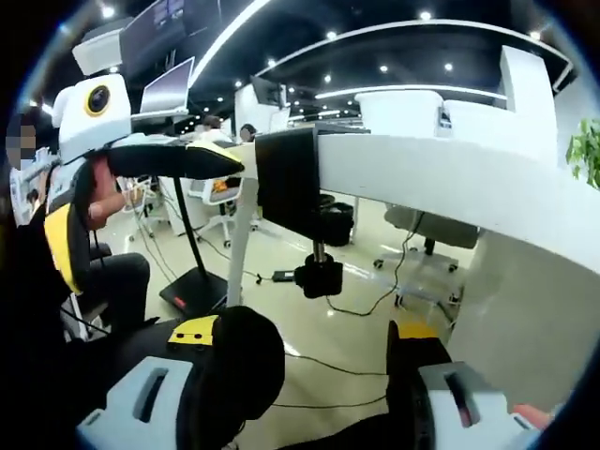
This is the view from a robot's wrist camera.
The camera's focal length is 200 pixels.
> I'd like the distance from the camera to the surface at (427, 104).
24.6 in.
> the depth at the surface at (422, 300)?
Maybe 34.5 in.
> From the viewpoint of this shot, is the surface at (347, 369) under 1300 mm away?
yep
